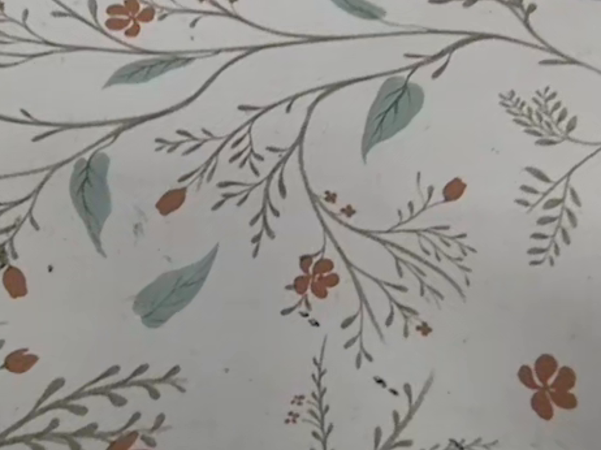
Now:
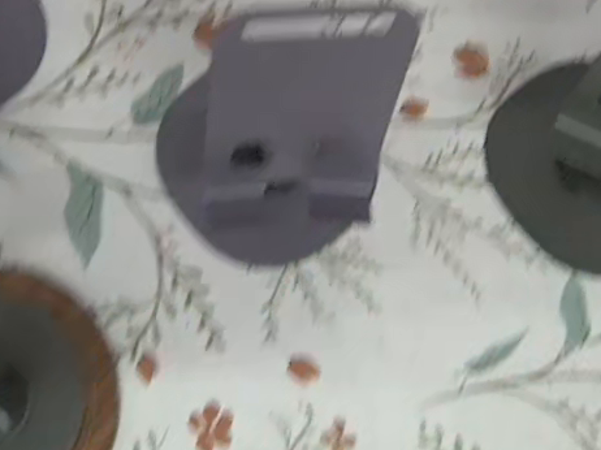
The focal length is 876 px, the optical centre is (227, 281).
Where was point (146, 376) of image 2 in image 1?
out of view
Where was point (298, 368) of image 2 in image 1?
out of view
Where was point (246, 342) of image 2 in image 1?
out of view
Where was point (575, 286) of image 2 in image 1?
out of view
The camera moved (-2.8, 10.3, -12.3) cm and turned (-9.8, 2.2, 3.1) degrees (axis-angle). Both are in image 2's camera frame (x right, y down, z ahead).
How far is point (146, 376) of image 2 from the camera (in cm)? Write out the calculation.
In image 1: out of view, so can't triangulate
Depth by eye ≈ 31.8 cm
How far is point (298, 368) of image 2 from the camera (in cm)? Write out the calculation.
In image 1: out of view, so can't triangulate
Depth by eye ≈ 32.0 cm
